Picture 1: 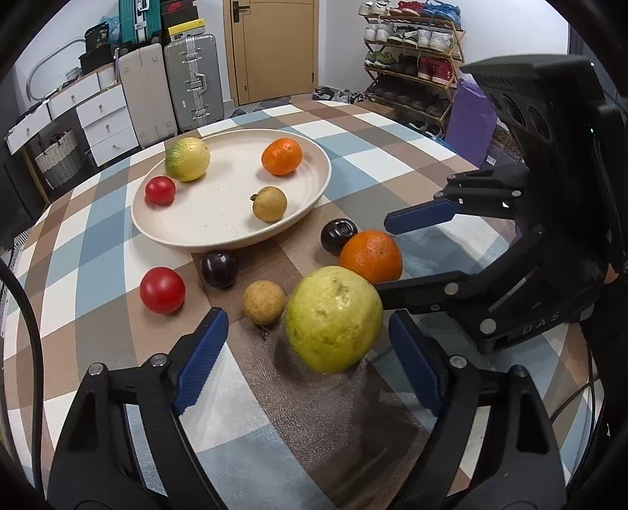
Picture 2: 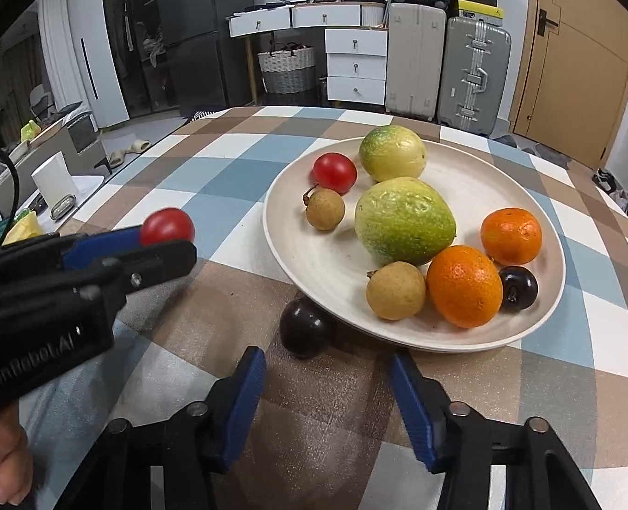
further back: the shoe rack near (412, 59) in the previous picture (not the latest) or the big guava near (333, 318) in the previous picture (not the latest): the shoe rack
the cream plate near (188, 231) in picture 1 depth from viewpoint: 190 millimeters
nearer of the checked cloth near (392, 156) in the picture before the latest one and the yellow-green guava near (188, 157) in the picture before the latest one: the yellow-green guava
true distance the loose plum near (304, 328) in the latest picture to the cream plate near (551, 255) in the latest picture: 161 millimeters
